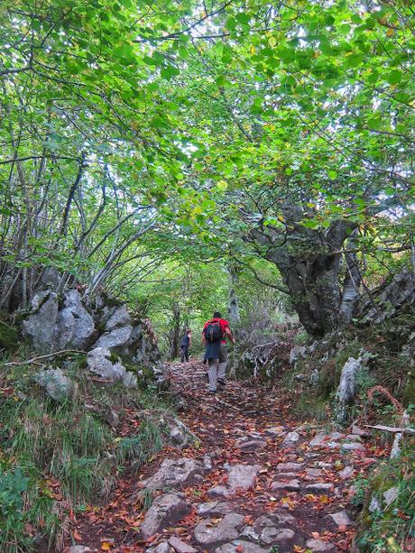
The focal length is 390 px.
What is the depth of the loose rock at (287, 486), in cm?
469.5
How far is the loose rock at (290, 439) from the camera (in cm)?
629.3
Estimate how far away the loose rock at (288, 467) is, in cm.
525.4
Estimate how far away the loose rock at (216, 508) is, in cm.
435.5
